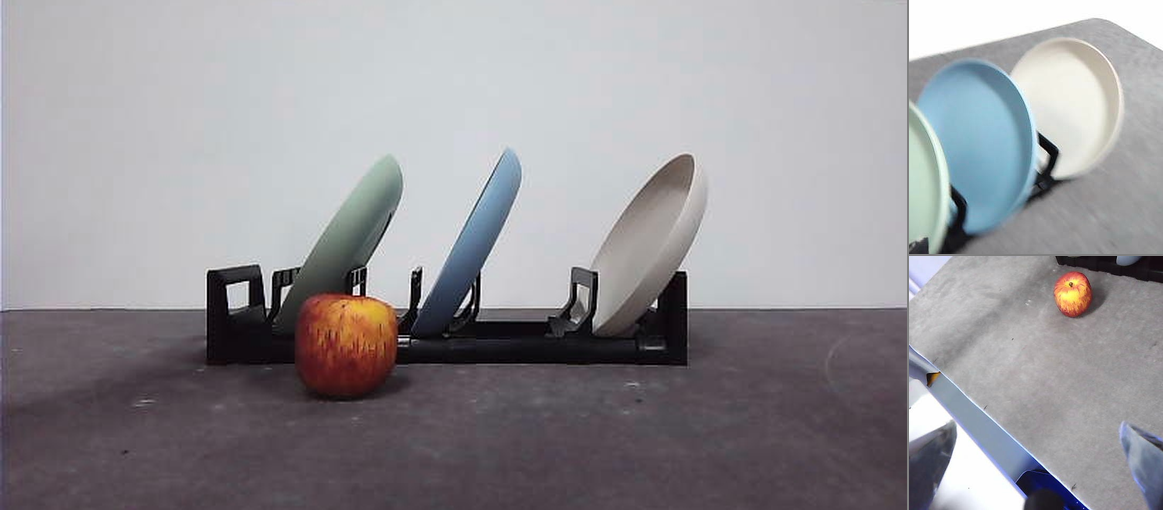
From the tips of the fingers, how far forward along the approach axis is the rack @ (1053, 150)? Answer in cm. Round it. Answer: Approx. 37 cm.
